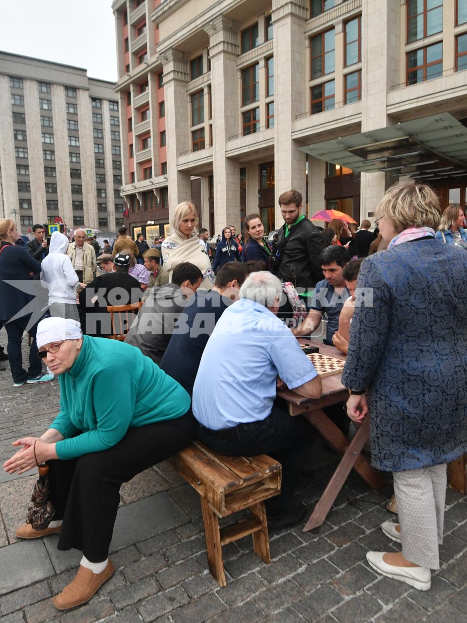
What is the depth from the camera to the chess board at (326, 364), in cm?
307.4
